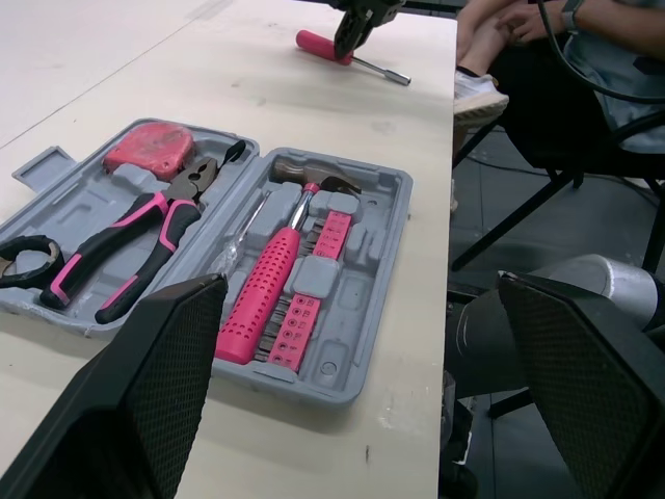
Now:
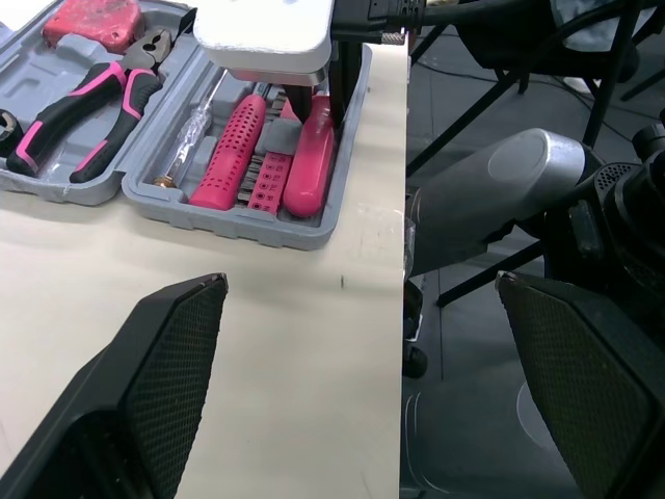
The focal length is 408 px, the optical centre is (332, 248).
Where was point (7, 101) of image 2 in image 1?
[58, 228]
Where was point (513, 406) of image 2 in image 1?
out of view
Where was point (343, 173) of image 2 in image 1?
[375, 320]
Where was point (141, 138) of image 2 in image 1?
[172, 273]
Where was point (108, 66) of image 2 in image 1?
[153, 196]
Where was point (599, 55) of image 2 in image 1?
[660, 157]
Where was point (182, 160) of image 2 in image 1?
hidden
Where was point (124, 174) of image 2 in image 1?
hidden
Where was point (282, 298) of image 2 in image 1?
[295, 474]
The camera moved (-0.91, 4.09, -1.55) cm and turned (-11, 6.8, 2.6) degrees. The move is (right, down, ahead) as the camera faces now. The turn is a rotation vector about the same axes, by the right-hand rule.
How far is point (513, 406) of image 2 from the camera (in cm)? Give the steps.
Match in image 1: out of view, so can't triangulate
Depth ≈ 27.7 cm
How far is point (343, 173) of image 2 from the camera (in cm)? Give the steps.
Match in image 1: (375, 320)
Lens distortion: small
Corrected for the turn = (375, 320) rotated by (11, -6.8, -2.6) degrees = (327, 240)
Parallax in y = 240 - 173 = 67 px
Pixels from centre = 240 - 248 = -8 px
Depth = (focal length × move down - pixels from centre × move ahead) / parallax = (408 × 4.09 - (-8) × (-1.55)) / 67 = (1668.72 - 12.4) / 67 = 1656.32 / 67 = 24.7 cm
